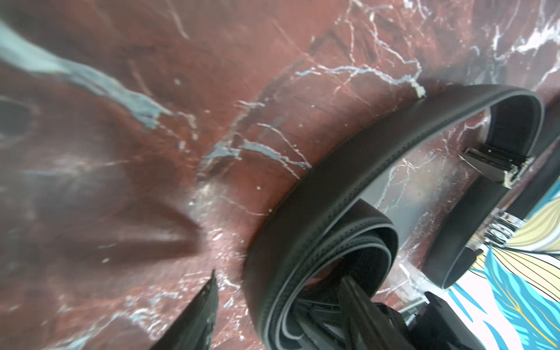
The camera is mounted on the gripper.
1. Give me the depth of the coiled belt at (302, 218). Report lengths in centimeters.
10.0 centimeters
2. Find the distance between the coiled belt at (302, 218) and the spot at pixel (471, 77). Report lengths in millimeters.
178 millimeters
